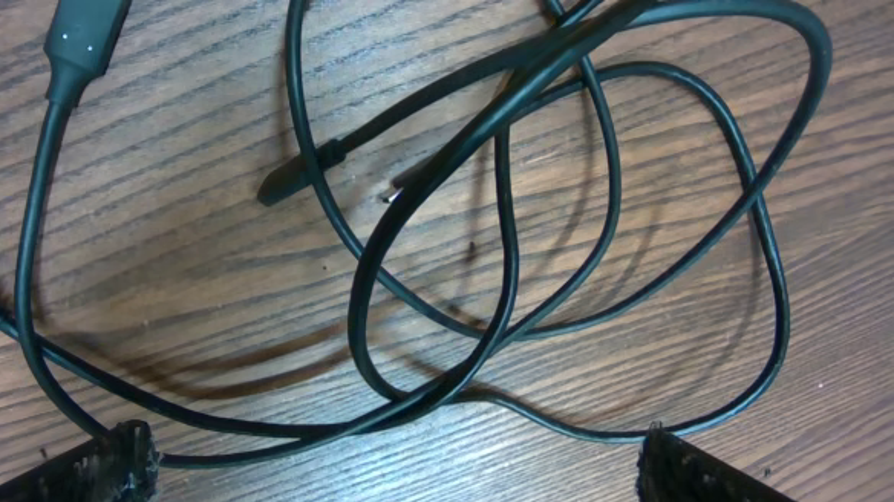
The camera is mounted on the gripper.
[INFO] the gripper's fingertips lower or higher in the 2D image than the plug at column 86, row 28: lower
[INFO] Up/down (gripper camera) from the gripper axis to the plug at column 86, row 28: up
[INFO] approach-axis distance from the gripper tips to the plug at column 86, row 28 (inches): 3.1
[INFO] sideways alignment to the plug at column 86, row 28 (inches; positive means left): +3.4
